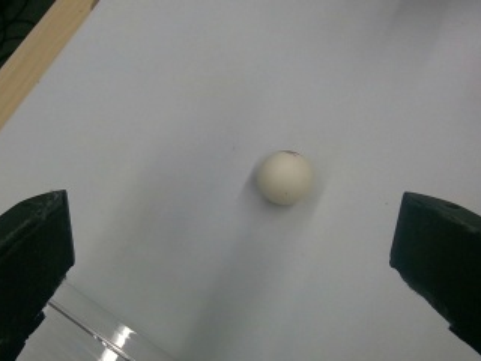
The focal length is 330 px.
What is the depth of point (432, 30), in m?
0.293
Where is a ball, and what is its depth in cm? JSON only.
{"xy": [286, 178], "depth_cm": 22.9}
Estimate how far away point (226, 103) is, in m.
0.308
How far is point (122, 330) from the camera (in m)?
0.247
